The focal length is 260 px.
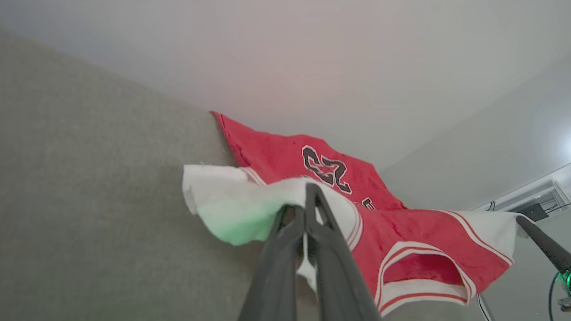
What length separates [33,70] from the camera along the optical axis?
21.2 centimetres

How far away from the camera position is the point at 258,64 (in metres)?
0.400

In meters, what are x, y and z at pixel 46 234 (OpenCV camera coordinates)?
(-0.141, 0.044, 0.160)

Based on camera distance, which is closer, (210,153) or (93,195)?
(93,195)

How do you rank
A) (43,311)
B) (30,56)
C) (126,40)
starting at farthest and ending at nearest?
1. (126,40)
2. (30,56)
3. (43,311)

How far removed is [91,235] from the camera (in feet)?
0.571

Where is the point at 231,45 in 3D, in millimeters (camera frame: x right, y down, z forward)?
(-76, -163, 370)

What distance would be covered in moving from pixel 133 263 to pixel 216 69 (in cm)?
30.0

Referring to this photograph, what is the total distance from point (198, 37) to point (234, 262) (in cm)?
29.4

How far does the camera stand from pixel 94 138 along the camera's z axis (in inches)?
8.33

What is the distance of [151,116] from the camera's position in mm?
257

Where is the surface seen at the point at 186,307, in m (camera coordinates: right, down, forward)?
(-0.066, 0.099, 0.182)

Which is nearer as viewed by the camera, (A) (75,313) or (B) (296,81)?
(A) (75,313)

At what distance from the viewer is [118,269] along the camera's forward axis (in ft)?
0.564

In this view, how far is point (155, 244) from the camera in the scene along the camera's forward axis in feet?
0.635

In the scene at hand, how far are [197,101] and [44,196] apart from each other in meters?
0.293

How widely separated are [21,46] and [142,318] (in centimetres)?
23.7

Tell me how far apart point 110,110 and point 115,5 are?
16.8cm

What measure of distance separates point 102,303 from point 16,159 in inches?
4.25

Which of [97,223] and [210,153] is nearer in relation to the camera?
[97,223]

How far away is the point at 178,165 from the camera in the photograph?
243mm

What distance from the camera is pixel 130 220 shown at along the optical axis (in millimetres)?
193

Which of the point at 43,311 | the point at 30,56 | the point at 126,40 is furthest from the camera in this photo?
the point at 126,40
